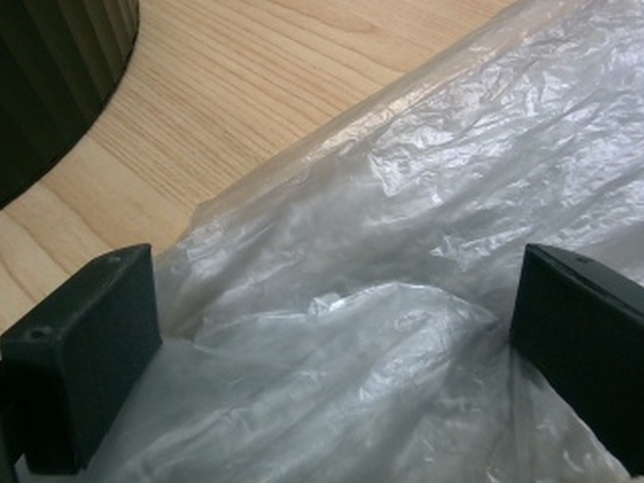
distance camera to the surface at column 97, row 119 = 12.9 centimeters.
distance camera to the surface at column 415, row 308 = 9.1 centimeters.
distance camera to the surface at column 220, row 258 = 9.5 centimeters.
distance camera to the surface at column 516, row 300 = 8.8 centimeters.
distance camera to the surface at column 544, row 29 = 15.5 centimeters.
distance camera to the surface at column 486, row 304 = 9.3 centimeters.
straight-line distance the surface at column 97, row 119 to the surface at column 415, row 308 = 10.8 centimeters.
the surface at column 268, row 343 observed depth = 8.6 centimeters.
